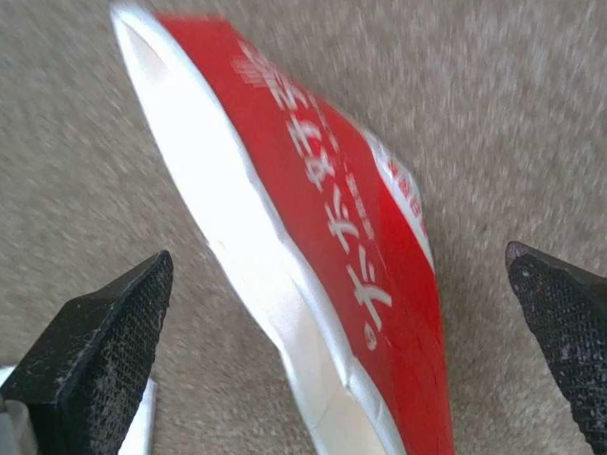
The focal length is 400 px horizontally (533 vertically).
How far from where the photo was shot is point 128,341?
0.319ft

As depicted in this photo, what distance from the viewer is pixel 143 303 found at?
0.343 ft

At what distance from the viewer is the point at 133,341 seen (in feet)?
0.328

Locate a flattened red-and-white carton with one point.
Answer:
[322, 285]

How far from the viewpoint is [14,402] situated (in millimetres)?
71

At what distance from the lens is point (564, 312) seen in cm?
9.7

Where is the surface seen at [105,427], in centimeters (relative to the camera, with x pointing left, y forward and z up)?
(4.3, 8.6, -3.3)

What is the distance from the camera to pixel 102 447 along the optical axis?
8.5 cm

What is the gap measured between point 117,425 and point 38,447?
2.1 centimetres

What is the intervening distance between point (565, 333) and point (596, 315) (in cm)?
1.2

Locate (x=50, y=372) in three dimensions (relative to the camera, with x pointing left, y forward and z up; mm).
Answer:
(49, 77, -21)

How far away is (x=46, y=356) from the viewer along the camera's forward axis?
81 millimetres

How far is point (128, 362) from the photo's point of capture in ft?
0.317
